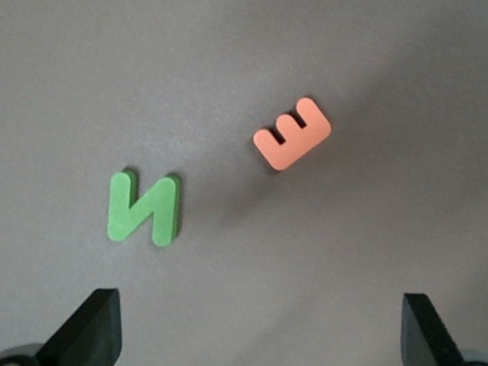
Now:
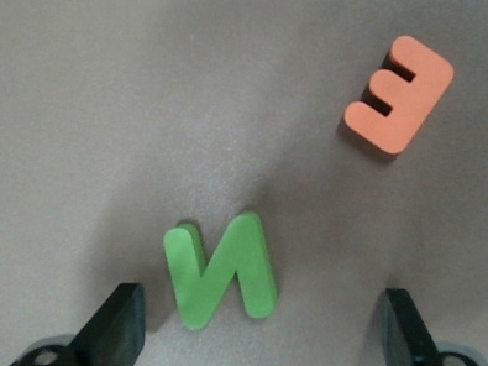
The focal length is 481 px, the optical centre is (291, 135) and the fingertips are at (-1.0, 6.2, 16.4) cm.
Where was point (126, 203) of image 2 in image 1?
[93, 144]
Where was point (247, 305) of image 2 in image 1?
[153, 235]
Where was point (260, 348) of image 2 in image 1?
[155, 265]
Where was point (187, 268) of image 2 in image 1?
[121, 201]
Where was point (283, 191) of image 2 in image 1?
[200, 170]
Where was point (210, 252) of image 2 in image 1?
[140, 195]
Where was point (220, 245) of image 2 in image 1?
[148, 192]
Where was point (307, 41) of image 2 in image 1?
[246, 77]
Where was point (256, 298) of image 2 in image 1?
[161, 233]
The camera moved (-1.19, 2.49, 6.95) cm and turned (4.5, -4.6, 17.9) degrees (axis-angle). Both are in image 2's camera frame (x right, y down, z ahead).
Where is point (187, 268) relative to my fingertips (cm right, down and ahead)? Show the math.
In image 1: (121, 201)
Lens distortion: small, but the shift is too small to rely on once the turn is undone
Depth by eye ≈ 14.6 cm
Right of the camera = (x − centre x) × depth ÷ focal length = (187 − 291) × 14.6 ÷ 481 = -3.2 cm
Down from the camera = (y − centre y) × depth ÷ focal length = (268 − 135) × 14.6 ÷ 481 = 4.0 cm
From the fingertips = (right, down, depth) − fingertips = (-3.2, 4.0, 14.6) − (-1.0, 6.2, 16.4) = (-2.2, -2.2, -1.8) cm
Between the fingers? no
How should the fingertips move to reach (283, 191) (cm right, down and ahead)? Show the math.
In image 1: (200, 170)
Lens distortion: small, but the shift is too small to rely on once the turn is undone
Depth by eye ≈ 15.0 cm
Right of the camera = (x − centre x) × depth ÷ focal length = (283 − 291) × 15.0 ÷ 481 = -0.2 cm
Down from the camera = (y − centre y) × depth ÷ focal length = (191 − 135) × 15.0 ÷ 481 = 1.7 cm
From the fingertips = (right, down, depth) − fingertips = (-0.2, 1.7, 15.0) − (-1.0, 6.2, 16.4) = (0.8, -4.5, -1.4) cm
Between the fingers? no
